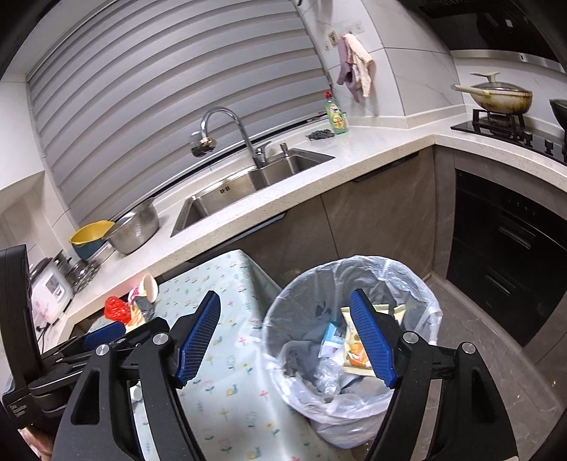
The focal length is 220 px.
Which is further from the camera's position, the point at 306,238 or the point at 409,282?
the point at 306,238

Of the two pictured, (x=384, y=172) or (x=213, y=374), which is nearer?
(x=213, y=374)

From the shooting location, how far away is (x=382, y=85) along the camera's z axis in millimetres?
684

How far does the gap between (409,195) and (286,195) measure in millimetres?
472

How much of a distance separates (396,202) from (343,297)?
0.45 metres

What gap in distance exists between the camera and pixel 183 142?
3.037 feet

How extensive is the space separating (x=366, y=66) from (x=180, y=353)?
103.0 cm

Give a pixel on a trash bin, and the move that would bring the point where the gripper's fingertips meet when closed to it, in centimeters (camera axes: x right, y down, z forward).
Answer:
(407, 283), offset (18.7, 3.3, 16.8)

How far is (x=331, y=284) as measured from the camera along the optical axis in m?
0.39

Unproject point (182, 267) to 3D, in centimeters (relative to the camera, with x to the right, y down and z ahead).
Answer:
(-27.7, 7.9, 54.7)

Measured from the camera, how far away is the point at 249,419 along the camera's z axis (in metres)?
0.20

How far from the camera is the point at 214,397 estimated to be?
23.2cm

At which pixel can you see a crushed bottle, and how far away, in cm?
(326, 379), 35.9 cm

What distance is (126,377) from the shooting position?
67 millimetres

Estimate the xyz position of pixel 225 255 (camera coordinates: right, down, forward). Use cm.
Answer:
(-14.9, 4.3, 53.9)

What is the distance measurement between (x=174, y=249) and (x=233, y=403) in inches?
16.42

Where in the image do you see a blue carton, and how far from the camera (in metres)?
(331, 342), 0.426 metres

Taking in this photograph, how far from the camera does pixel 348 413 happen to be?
17.0 cm

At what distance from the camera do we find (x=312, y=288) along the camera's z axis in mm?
380

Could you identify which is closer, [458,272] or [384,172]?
[384,172]
